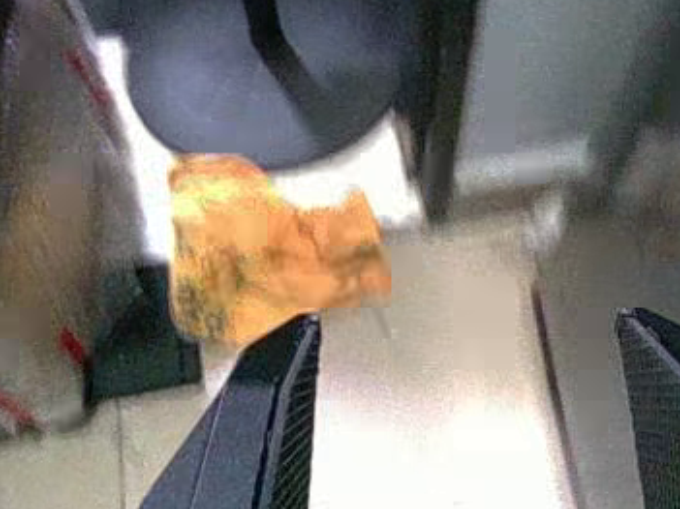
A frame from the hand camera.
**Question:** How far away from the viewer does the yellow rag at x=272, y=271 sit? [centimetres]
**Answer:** I'd estimate 79.4 centimetres.

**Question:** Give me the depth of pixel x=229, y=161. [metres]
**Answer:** 0.849 metres or so.

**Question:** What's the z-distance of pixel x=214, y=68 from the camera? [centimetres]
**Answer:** Maybe 91.6 centimetres.

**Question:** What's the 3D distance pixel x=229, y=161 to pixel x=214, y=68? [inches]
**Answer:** My estimate is 5.4 inches.

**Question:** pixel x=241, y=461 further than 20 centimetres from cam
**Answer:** no

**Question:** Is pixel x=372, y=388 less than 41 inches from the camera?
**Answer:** yes

